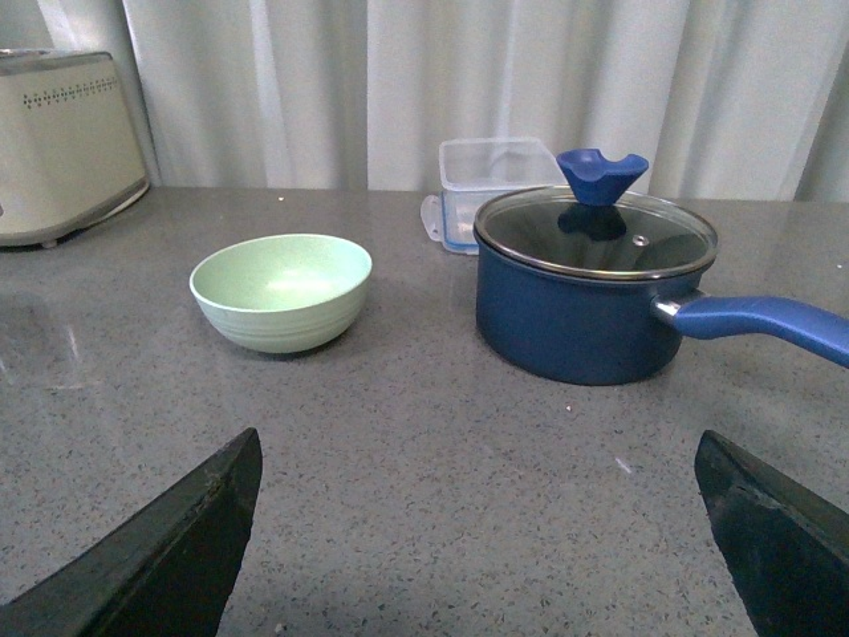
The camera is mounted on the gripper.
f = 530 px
**If the green bowl near (284, 292) must leave the photo by the nearest side, which way does it travel, right or left?**
left

**Someone directly behind the camera, looking where it looks, wants to face the green bowl near (284, 292). Should they turn right or left?**
left

